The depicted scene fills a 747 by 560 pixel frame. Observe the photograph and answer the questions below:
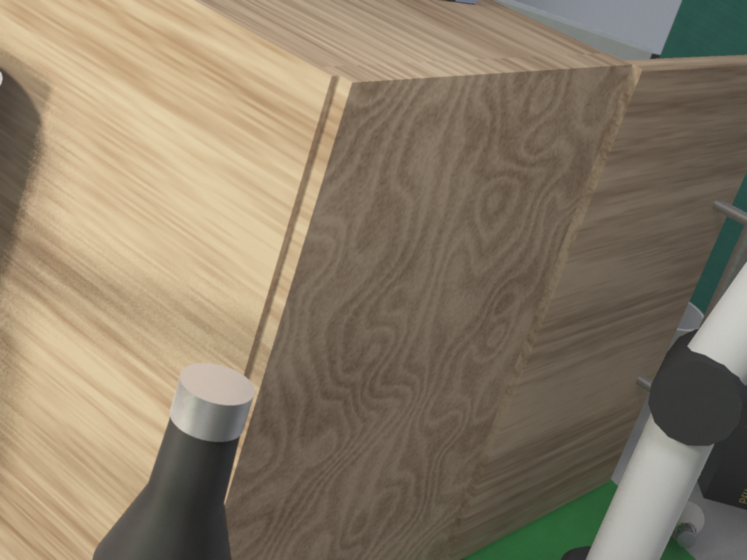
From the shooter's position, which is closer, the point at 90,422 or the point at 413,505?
the point at 90,422

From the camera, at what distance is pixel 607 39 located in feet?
7.11

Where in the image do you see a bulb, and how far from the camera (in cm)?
[689, 525], 96.3 cm

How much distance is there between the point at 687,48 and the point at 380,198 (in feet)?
9.42

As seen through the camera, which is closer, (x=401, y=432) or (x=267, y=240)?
(x=267, y=240)

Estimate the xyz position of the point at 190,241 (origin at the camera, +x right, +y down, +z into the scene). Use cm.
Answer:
(-8.3, -1.7, 60.5)

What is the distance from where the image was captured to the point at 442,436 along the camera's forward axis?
0.77 m

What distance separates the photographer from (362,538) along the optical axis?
29.75 inches

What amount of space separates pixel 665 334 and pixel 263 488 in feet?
1.34

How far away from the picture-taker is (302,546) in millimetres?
704

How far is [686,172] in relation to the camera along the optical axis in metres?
0.84

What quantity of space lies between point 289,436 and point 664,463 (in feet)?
0.86

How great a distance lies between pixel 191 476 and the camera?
0.52m

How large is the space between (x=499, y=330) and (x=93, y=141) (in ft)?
0.84

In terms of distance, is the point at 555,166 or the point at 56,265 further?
the point at 555,166

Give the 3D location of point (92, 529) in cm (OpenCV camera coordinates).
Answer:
(-14.2, 12.7, 68.2)

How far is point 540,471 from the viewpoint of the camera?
900 mm

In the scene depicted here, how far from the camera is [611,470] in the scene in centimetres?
101.2
